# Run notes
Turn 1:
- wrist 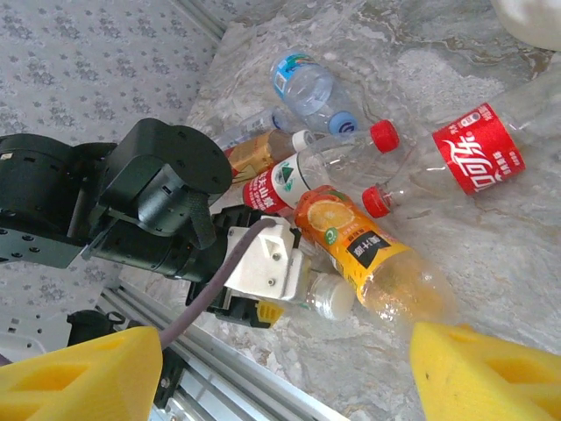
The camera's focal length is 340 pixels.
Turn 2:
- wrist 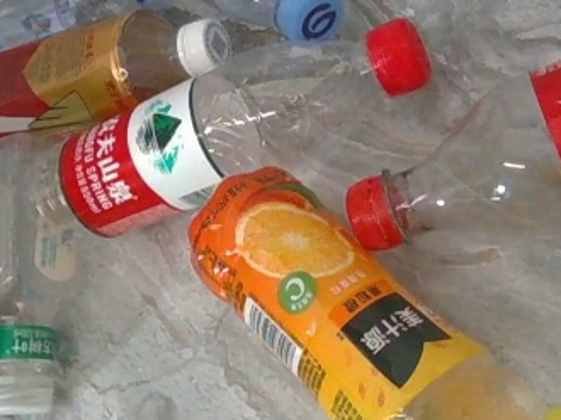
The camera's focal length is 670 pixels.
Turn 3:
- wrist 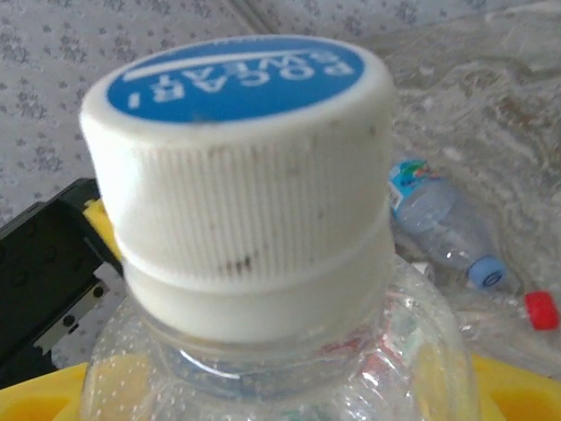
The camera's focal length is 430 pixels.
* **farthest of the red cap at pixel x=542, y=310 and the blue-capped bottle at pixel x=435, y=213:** the blue-capped bottle
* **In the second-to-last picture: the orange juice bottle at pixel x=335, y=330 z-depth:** 246 mm
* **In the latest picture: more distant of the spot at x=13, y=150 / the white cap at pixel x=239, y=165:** the spot at x=13, y=150
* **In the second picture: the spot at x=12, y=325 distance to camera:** 363 mm
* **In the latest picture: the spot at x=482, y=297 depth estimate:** 412 mm
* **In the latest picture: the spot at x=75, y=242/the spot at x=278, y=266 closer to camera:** the spot at x=278, y=266
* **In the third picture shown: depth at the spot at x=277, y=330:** 59 mm
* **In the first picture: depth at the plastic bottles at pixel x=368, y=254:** 274 mm
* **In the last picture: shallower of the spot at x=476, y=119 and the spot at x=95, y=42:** the spot at x=476, y=119
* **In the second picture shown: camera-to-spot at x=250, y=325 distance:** 276 mm
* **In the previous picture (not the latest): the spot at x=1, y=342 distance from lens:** 356 mm
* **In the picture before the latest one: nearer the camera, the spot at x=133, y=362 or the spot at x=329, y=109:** the spot at x=329, y=109
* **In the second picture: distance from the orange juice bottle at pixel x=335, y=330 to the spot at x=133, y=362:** 163 mm
